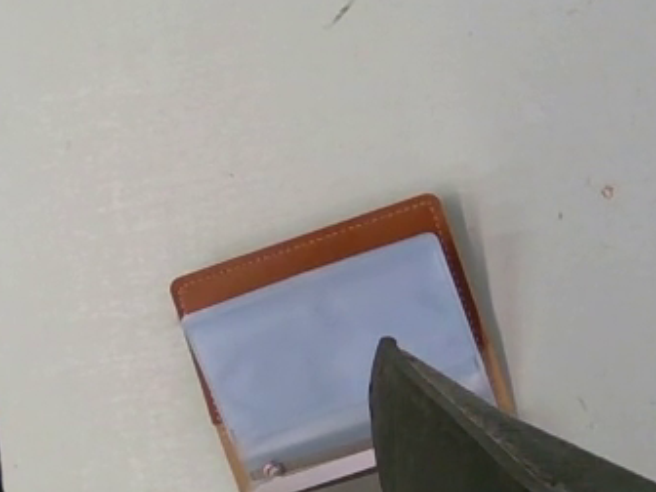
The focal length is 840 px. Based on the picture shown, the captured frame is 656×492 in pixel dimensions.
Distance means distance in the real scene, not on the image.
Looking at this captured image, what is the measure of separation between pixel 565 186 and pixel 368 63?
8.4cm

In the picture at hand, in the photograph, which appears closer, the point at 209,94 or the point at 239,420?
the point at 239,420

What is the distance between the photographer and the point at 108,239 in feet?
1.103

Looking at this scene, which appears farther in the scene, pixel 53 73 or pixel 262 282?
pixel 53 73

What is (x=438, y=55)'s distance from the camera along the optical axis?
325mm

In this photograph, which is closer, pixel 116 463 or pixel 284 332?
pixel 284 332

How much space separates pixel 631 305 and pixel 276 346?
122 millimetres

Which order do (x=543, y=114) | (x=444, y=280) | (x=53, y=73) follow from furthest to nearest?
(x=53, y=73) → (x=543, y=114) → (x=444, y=280)

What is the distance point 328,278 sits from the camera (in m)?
0.300

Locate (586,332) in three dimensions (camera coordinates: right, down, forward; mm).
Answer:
(87, 30, 312)

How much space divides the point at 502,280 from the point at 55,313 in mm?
175

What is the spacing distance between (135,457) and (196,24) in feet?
0.578

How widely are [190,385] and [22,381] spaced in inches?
2.91

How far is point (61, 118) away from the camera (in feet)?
1.125

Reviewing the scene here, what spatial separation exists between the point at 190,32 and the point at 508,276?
0.508ft

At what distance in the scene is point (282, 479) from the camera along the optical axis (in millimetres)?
308

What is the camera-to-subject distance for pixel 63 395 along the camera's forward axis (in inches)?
13.14

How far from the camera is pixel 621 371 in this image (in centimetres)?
30.9

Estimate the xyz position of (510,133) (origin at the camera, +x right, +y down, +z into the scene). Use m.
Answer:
(0.063, -0.040, 0.320)

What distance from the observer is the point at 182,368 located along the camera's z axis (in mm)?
328

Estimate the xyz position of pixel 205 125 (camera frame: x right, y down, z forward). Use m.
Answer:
(-0.050, -0.048, 0.335)

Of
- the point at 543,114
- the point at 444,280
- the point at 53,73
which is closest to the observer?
the point at 444,280

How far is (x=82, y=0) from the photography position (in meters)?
0.346
